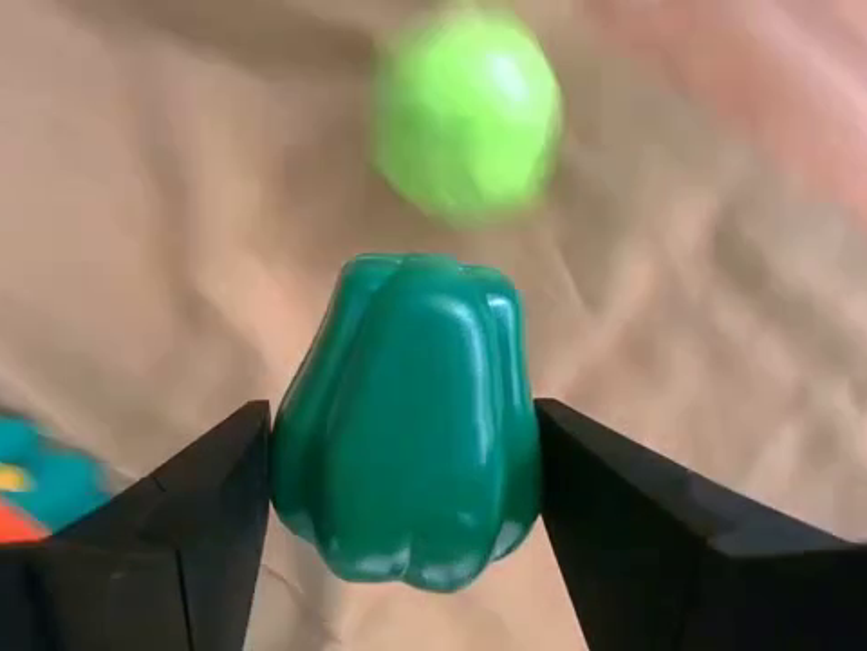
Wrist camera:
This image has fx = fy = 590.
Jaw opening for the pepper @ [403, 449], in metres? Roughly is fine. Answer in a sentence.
The real-world width of the pepper @ [403, 449] is close to 0.04 meters.
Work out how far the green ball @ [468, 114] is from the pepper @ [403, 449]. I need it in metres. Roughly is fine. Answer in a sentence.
The distance separating the green ball @ [468, 114] and the pepper @ [403, 449] is roughly 0.09 meters.
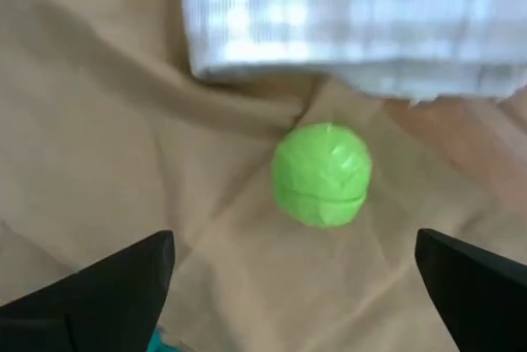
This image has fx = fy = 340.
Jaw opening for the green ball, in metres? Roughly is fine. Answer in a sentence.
The real-world width of the green ball is close to 0.05 meters.
